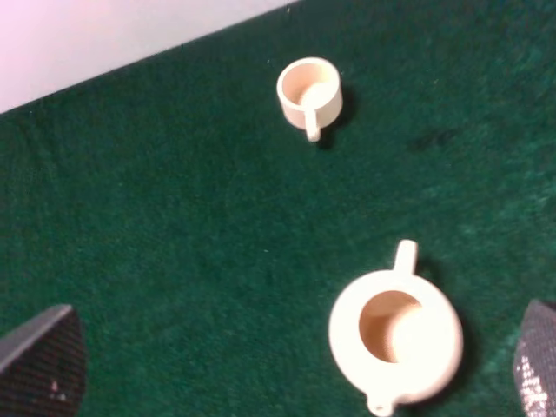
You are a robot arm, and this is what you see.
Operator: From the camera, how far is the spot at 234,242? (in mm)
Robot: The depth is 432 mm.
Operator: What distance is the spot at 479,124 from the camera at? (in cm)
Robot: 43.0 cm or so.
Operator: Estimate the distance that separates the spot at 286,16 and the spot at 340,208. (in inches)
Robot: Close to 8.2 in.
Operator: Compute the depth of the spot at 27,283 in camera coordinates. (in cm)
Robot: Approximately 45.4 cm.
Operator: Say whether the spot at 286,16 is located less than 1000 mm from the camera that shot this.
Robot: yes
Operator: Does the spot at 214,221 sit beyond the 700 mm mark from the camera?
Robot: no
